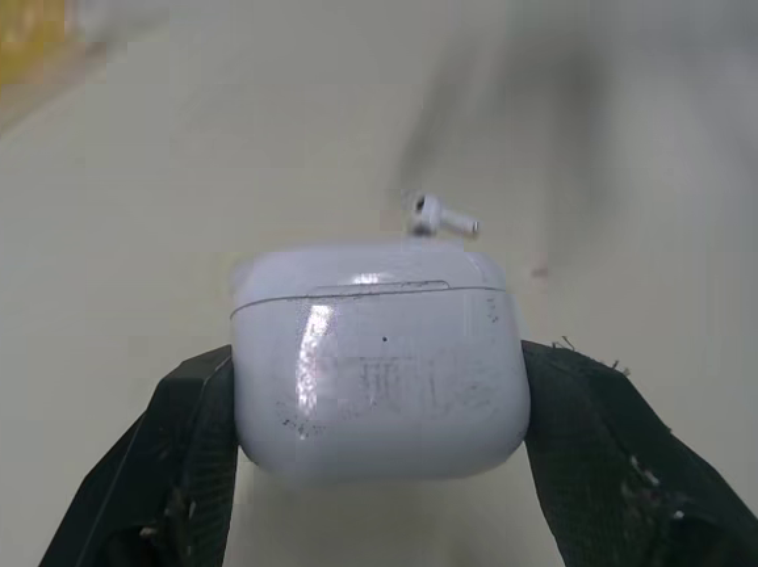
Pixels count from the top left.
Does a 3.1 in opening suffice to grasp the earbud case across its width? (Y/N) Answer: Y
